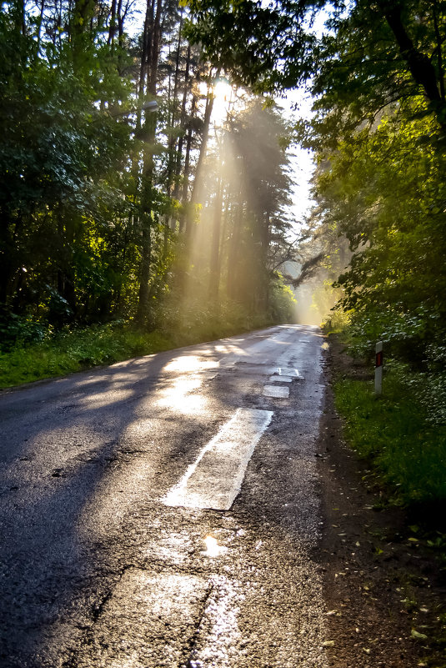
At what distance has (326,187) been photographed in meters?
9.73

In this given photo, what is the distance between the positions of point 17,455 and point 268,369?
942 centimetres

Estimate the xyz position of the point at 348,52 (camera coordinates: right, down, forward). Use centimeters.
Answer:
(196, -438, 709)

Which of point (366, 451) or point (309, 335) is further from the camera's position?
point (309, 335)

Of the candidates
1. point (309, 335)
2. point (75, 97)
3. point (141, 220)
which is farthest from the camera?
point (309, 335)

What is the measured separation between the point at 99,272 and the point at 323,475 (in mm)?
12736

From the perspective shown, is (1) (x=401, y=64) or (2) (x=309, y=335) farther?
(2) (x=309, y=335)

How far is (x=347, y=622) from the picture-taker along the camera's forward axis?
9.59 ft

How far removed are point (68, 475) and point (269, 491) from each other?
85.4 inches

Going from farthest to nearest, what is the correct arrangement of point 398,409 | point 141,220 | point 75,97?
point 141,220, point 75,97, point 398,409

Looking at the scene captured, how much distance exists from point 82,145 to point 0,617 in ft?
42.9

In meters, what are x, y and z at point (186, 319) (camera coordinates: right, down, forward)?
(-1.99, -0.77, 24.75)

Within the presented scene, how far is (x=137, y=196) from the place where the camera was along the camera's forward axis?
62.0 feet

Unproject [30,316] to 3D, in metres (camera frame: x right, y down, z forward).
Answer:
(-6.26, -0.57, 14.79)

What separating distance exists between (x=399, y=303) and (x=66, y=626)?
23.0 ft

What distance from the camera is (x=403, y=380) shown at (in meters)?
9.91

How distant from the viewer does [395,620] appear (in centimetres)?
298

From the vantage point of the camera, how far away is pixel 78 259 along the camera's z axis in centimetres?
1536

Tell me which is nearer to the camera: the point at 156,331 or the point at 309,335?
the point at 156,331

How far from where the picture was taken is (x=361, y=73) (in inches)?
273

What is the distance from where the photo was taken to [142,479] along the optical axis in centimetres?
488

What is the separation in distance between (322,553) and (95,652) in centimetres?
198

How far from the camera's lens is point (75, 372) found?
1255cm
